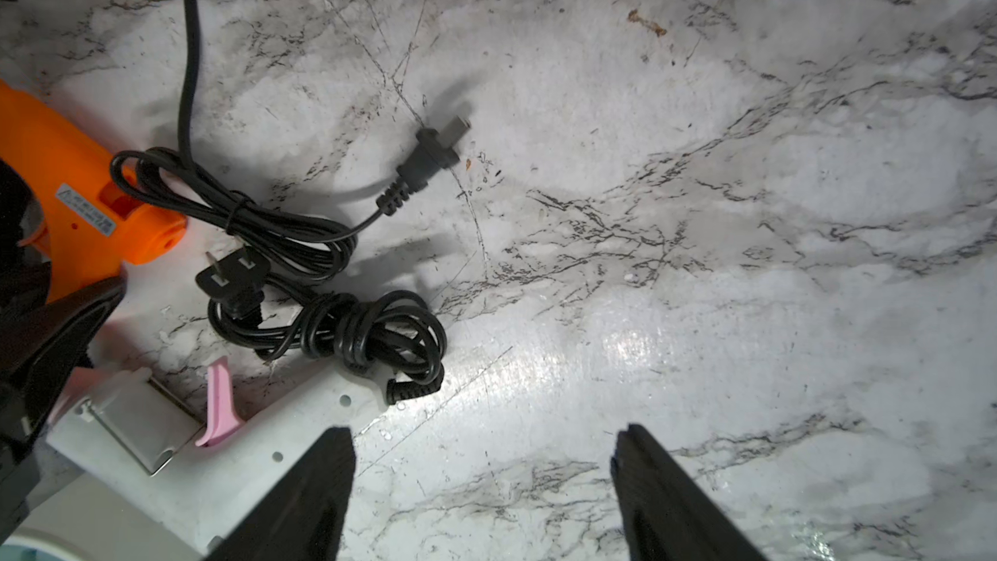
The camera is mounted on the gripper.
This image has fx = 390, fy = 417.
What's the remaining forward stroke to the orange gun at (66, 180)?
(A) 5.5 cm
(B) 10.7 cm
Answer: B
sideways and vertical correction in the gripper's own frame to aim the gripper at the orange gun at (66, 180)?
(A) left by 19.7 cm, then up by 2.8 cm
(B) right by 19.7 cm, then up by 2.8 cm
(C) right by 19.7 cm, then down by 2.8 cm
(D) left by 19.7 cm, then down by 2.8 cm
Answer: A
